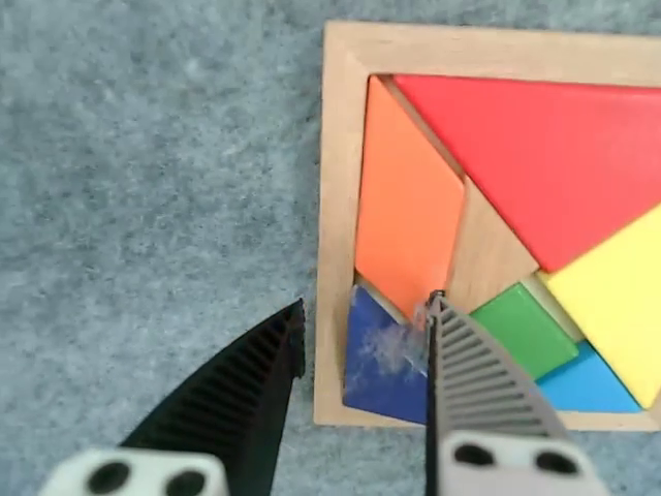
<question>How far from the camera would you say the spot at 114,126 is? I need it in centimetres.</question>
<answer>~11.4 cm</answer>
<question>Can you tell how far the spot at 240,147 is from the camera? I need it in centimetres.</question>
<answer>~11.7 cm</answer>
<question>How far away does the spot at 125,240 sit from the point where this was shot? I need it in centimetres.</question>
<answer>~12.9 cm</answer>
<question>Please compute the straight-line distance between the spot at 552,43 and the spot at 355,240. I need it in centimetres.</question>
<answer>~6.2 cm</answer>
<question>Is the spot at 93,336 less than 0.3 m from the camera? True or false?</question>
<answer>true</answer>
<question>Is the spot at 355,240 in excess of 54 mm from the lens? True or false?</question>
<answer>true</answer>
